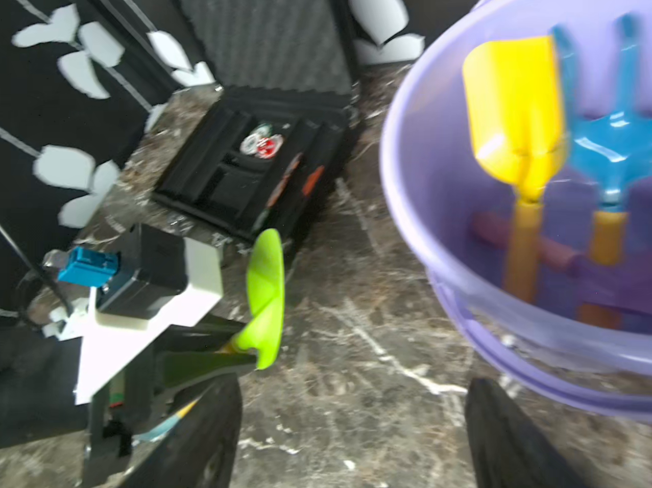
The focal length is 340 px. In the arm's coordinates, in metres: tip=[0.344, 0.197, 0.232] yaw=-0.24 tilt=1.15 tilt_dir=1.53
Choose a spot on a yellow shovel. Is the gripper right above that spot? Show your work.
Yellow shovel: pixel (512, 82)
Going straight down, the gripper lands at: (468, 443)
Offset right in the picture ≈ 0.083 m
Offset up in the picture ≈ 0.172 m
Picture right, in the arm's axes = (cos(yaw), sin(yaw)) = (cos(-0.24), sin(-0.24)) = (0.971, -0.238)
Picture up, in the arm's axes = (-sin(yaw), cos(yaw)) = (0.238, 0.971)
Move = offset right · picture right + offset up · picture up = 0.083 · (0.971, -0.238) + 0.172 · (0.238, 0.971) = (0.122, 0.147) m
Goal = tip + move = (0.344, 0.197) + (0.122, 0.147) = (0.466, 0.344) m
Distance to move = √(0.122² + 0.147²) = 0.191 m
Lined up (within 0.02 m)? 0.191 ≥ 0.02, so no
